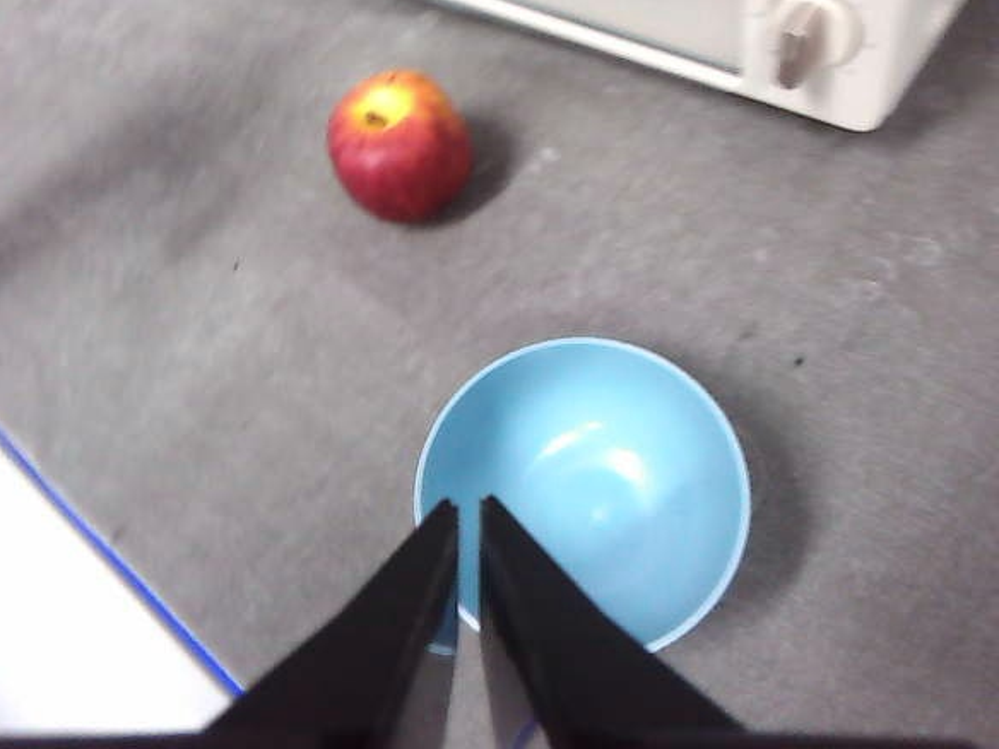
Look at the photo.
The TCP, moving up or down in the tool frame to center on the apple at pixel (396, 134), needs to go twenty-eight millimetres up.
Distance from the fingertips to the blue bowl at pixel (606, 448): two hundred fifteen millimetres.
In the left-right direction, the apple at pixel (396, 134) is displaced from the claw by thirty-four millimetres to the left.
Moving straight along its axis, the tool tip reaches the level of the apple at pixel (396, 134) after two hundred eighty millimetres.
